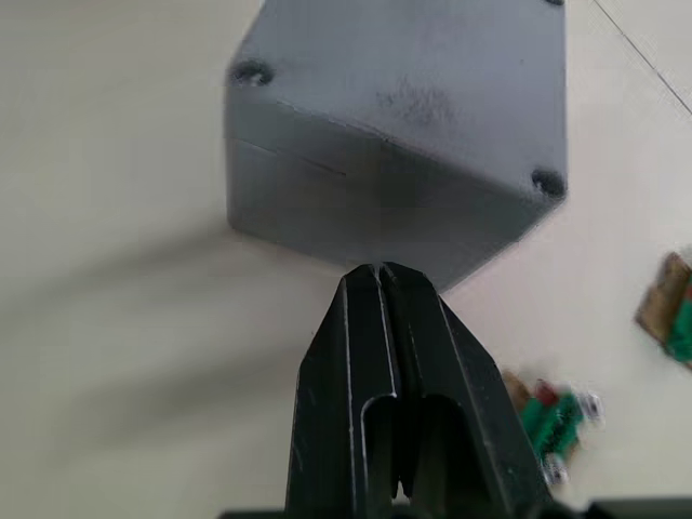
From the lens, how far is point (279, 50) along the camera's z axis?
0.086 m

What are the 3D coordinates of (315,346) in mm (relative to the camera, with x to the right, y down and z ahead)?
(-5, 16, 74)

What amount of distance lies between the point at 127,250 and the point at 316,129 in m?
0.071

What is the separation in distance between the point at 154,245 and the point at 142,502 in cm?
6.6

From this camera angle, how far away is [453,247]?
0.343 ft

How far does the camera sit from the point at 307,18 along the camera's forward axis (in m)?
0.092

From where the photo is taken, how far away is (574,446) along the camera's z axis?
0.124 meters

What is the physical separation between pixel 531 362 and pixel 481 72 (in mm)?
91

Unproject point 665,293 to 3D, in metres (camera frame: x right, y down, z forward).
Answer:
(0.124, 0.014, 0.161)

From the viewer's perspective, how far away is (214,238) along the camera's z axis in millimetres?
126

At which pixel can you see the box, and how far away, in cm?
(368, 205), 9.9 cm

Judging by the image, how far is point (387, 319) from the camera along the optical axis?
0.260 feet

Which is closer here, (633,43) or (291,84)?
(291,84)

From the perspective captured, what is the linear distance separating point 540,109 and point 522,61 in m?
0.016

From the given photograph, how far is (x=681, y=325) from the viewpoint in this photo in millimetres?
151

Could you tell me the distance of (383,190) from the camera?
0.306 feet

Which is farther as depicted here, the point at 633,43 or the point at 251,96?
the point at 633,43

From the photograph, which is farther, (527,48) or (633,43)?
(633,43)
